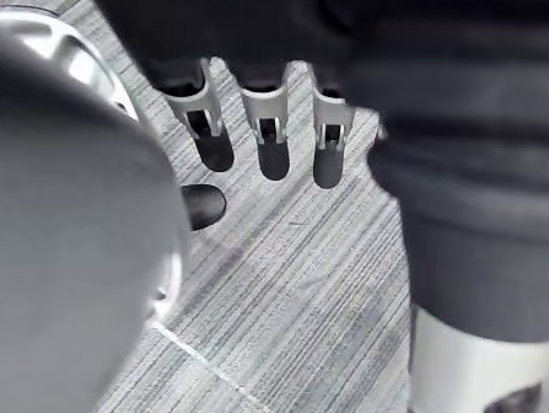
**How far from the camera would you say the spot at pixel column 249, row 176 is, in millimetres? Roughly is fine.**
616

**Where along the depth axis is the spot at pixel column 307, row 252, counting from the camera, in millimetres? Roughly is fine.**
595

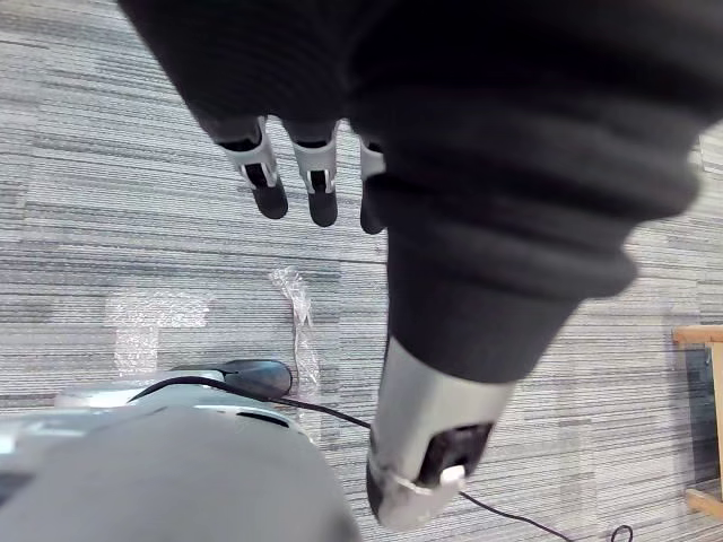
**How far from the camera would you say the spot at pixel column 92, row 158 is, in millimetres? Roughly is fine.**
524

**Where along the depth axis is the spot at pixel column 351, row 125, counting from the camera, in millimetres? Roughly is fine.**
62

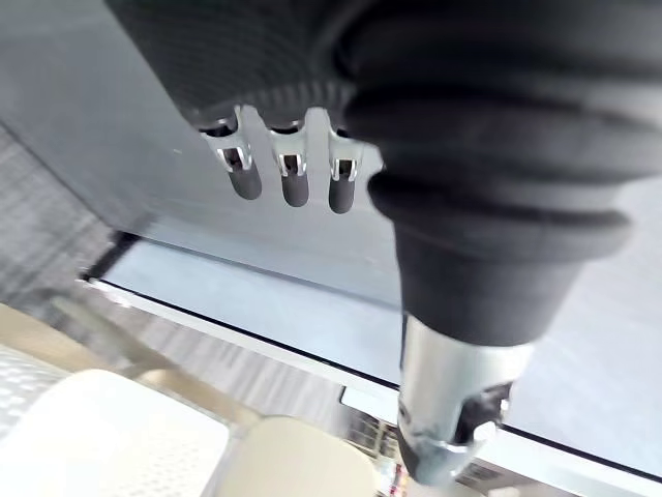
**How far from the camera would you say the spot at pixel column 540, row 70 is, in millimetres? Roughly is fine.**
42

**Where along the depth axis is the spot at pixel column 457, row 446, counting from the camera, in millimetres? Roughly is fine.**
100

